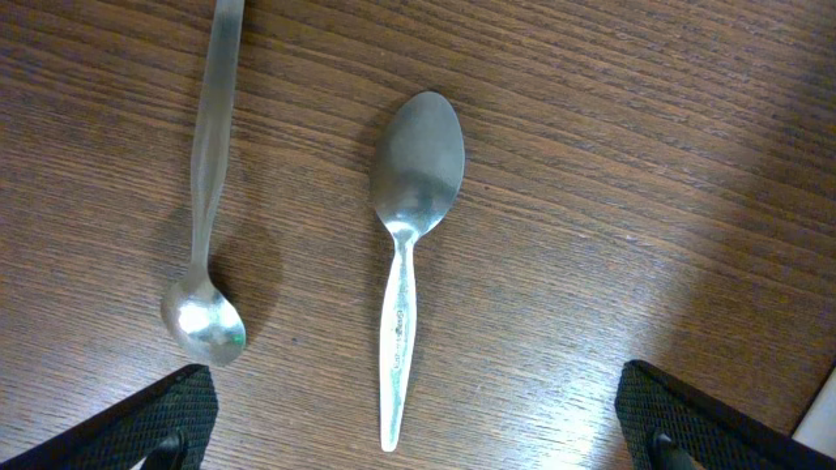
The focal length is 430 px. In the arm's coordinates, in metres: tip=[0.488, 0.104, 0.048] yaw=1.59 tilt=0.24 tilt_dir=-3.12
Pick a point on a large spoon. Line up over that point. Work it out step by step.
Large spoon: at (408, 248)
Going straight down, the gripper lands at: (416, 307)
Gap right in the picture: about -0.003 m
Gap up in the picture: about 0.021 m
Picture right, in the arm's axes = (cos(yaw), sin(yaw)) = (cos(1.59), sin(1.59)) = (-0.019, 1.000)
Picture up, in the arm's axes = (-sin(yaw), cos(yaw)) = (-1.000, -0.019)
Move = gap right * picture right + gap up * picture up = -0.003 * (-0.019, 1.000) + 0.021 * (-1.000, -0.019) = (-0.021, -0.003) m
Target = tip + move = (0.488, 0.104) + (-0.021, -0.003) = (0.467, 0.101) m
Distance to move = sqrt((-0.021)^2 + (-0.003)^2) = 0.021 m
Already lined up (within 0.02 m)? 0.021 >= 0.02, so no
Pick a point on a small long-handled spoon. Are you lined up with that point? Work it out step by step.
Small long-handled spoon: at (207, 196)
Going straight down, the gripper lands at: (416, 307)
Gap right in the picture: about -0.063 m
Gap up in the picture: about 0.037 m
Picture right, in the arm's axes = (cos(yaw), sin(yaw)) = (cos(1.59), sin(1.59)) = (-0.019, 1.000)
Picture up, in the arm's axes = (-sin(yaw), cos(yaw)) = (-1.000, -0.019)
Move = gap right * picture right + gap up * picture up = -0.063 * (-0.019, 1.000) + 0.037 * (-1.000, -0.019) = (-0.036, -0.064) m
Target = tip + move = (0.488, 0.104) + (-0.036, -0.064) = (0.452, 0.040) m
Distance to move = sqrt((-0.036)^2 + (-0.064)^2) = 0.073 m
Lined up (within 0.02 m)? 0.073 >= 0.02, so no
